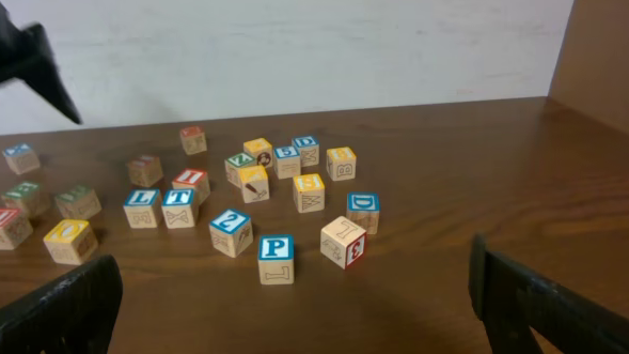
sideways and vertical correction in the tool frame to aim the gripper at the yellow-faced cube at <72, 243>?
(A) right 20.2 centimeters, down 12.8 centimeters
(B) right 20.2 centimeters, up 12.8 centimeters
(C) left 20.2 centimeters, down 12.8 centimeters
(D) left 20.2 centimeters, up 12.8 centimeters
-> C
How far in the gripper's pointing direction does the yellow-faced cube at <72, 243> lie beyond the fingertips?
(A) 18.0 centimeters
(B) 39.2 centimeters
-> A
